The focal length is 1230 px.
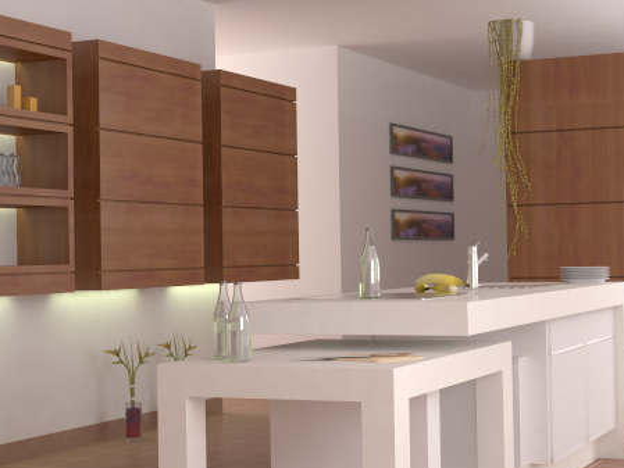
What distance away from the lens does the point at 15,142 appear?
5.91m

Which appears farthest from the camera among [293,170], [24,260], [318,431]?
[293,170]

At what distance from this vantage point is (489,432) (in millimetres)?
4065

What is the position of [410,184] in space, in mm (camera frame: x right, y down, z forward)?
(831, -421, 10325)

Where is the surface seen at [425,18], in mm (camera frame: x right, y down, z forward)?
(754, -1425, 8107)

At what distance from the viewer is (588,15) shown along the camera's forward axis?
802cm

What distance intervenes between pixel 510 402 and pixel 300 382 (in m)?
1.03

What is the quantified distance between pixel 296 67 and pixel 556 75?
307cm

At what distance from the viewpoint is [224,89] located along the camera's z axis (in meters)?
7.00

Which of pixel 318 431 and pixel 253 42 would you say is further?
pixel 253 42

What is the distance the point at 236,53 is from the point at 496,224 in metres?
3.47

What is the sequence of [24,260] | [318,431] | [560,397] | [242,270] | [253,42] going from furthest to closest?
1. [253,42]
2. [242,270]
3. [24,260]
4. [560,397]
5. [318,431]

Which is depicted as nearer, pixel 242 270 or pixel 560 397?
pixel 560 397

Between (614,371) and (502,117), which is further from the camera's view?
(502,117)

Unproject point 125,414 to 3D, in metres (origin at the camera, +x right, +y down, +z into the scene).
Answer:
(-0.95, 0.93, 6.49)

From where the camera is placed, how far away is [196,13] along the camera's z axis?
7.45 m

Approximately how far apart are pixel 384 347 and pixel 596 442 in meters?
1.96

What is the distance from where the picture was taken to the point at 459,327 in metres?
3.67

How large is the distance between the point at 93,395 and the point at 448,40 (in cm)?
395

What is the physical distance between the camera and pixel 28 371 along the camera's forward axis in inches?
239

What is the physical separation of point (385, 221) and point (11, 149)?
4457 mm

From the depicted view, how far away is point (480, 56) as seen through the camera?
381 inches

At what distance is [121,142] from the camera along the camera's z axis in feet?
20.1
